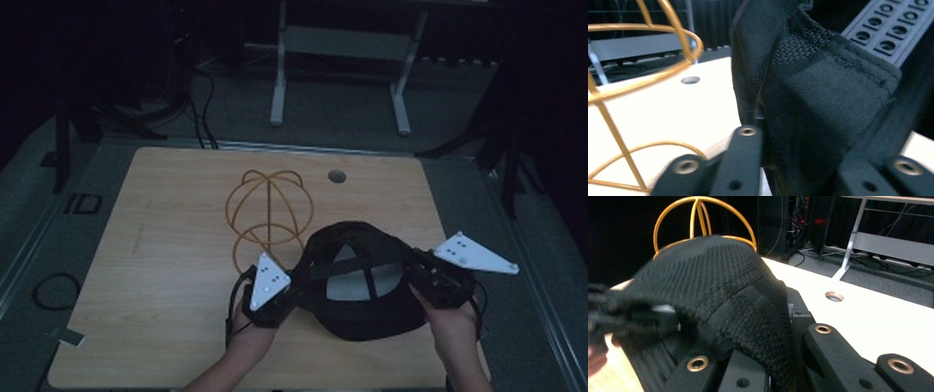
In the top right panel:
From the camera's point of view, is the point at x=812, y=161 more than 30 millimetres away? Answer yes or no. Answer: Yes.
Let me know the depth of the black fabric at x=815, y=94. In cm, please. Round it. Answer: 6 centimetres.
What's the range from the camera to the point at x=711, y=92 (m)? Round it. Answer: 0.42 metres.
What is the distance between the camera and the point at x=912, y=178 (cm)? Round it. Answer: 5 centimetres.
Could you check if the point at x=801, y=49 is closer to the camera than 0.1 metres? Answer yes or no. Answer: Yes.
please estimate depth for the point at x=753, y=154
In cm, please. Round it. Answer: 6 centimetres.
